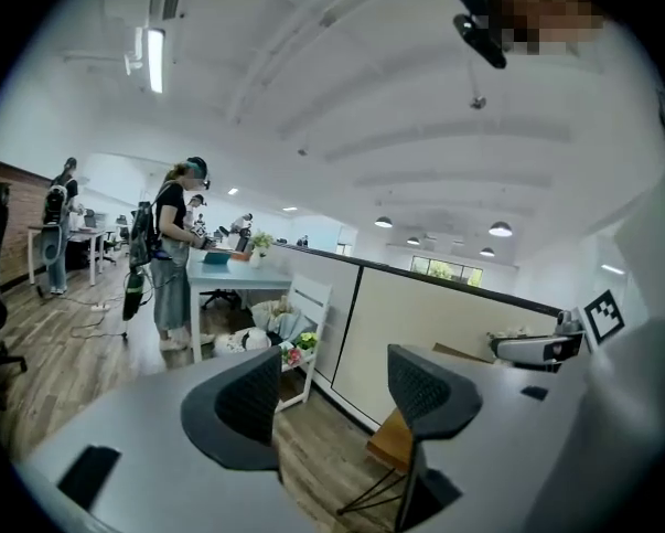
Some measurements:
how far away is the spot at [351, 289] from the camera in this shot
102 centimeters
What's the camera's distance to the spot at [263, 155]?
319 centimeters
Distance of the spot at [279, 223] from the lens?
484 centimeters
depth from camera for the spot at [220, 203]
380 centimeters
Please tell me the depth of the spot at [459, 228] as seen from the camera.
471 centimeters
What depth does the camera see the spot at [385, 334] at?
83 centimeters
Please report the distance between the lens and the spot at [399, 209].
521 centimeters
